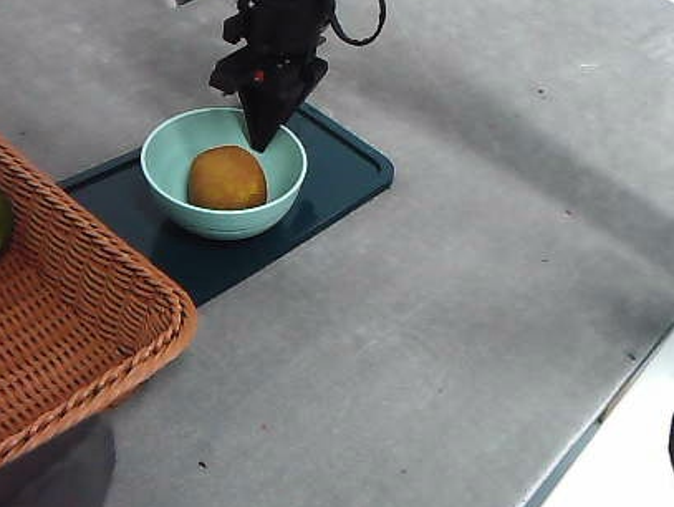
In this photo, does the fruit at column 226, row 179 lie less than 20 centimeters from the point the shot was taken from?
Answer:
no
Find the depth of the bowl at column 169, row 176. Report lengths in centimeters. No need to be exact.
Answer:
roughly 60 centimeters
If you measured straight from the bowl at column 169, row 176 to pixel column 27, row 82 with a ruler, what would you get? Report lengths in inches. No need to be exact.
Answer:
roughly 8 inches
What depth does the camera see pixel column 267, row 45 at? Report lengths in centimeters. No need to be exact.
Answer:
roughly 55 centimeters
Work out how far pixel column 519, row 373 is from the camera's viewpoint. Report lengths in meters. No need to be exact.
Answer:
roughly 0.53 meters
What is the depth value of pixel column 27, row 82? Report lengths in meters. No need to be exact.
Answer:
roughly 0.71 meters
